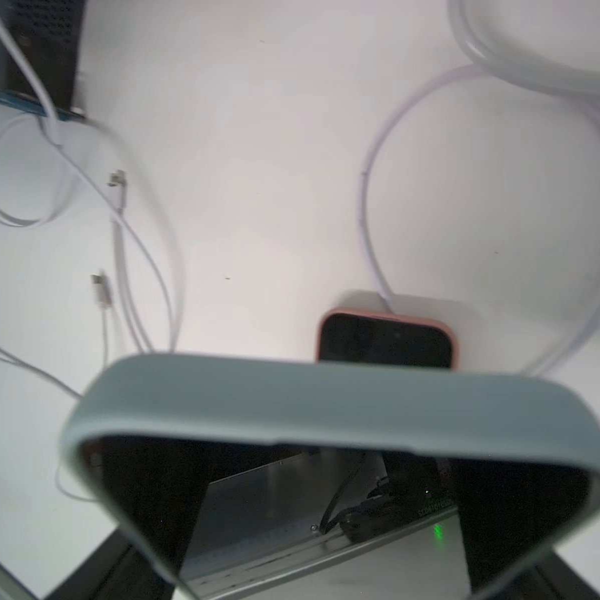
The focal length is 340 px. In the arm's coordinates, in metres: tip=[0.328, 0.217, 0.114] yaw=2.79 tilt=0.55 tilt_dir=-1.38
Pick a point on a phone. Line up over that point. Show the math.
Phone: pixel (360, 336)
Where the gripper would land: (375, 390)
Offset right in the picture ≈ -0.007 m
Offset up in the picture ≈ 0.030 m
Picture right, in the arm's axes = (cos(yaw), sin(yaw)) = (cos(2.79), sin(2.79)) = (-0.939, 0.344)
Picture up, in the arm's axes = (-sin(yaw), cos(yaw)) = (-0.344, -0.939)
Move = offset right × picture right + offset up × picture up = -0.007 × (-0.939, 0.344) + 0.030 × (-0.344, -0.939) = (-0.004, -0.031) m
Goal = tip + move = (0.328, 0.217) + (-0.004, -0.031) = (0.324, 0.186) m
Distance to move = √((-0.004)² + (-0.031)²) = 0.031 m
Already lined up (within 0.02 m)? 0.031 ≥ 0.02, so no
